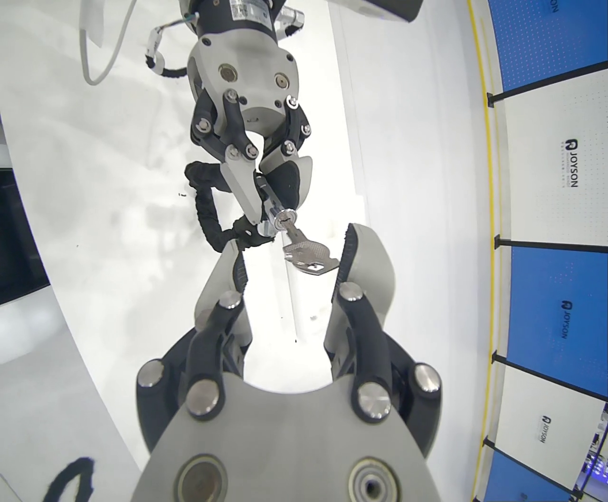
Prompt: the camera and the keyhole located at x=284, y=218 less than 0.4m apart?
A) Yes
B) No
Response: A

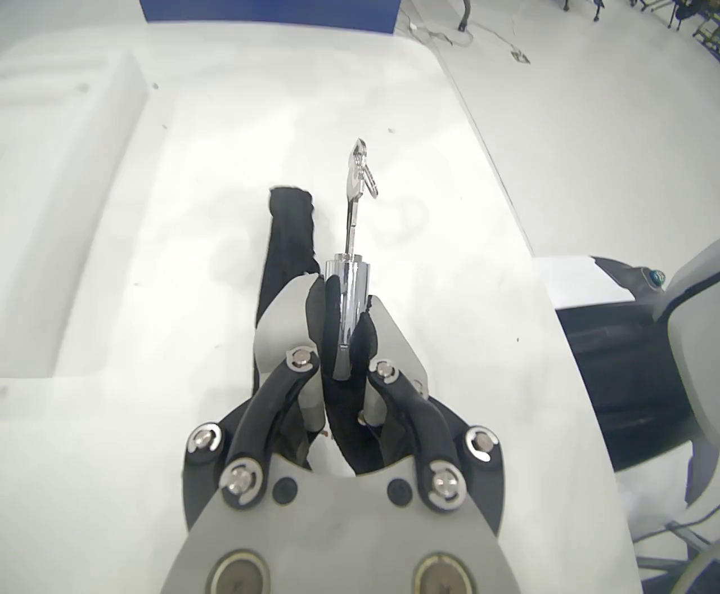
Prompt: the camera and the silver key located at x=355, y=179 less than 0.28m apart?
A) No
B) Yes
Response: B

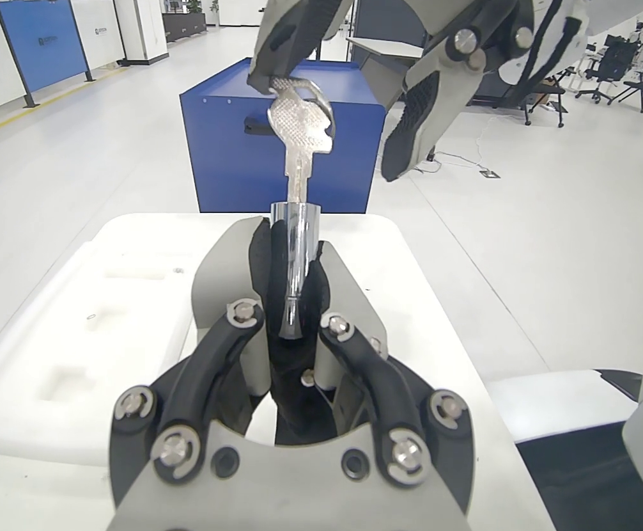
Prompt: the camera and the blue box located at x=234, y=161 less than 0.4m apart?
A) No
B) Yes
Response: A

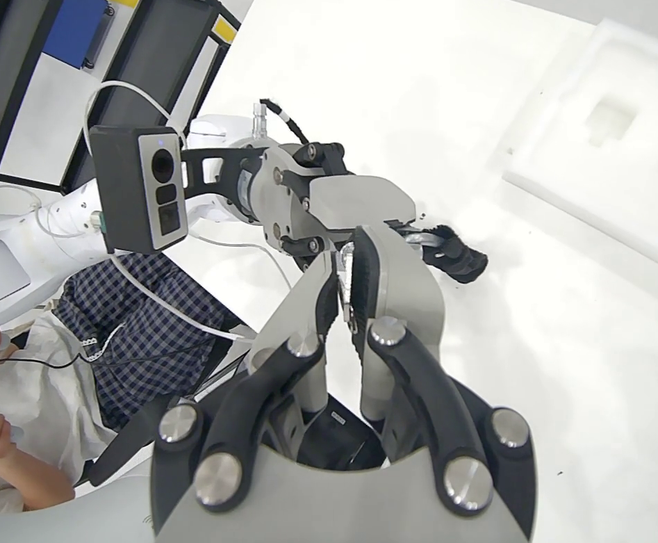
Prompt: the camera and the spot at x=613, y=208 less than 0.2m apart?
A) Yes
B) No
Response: B

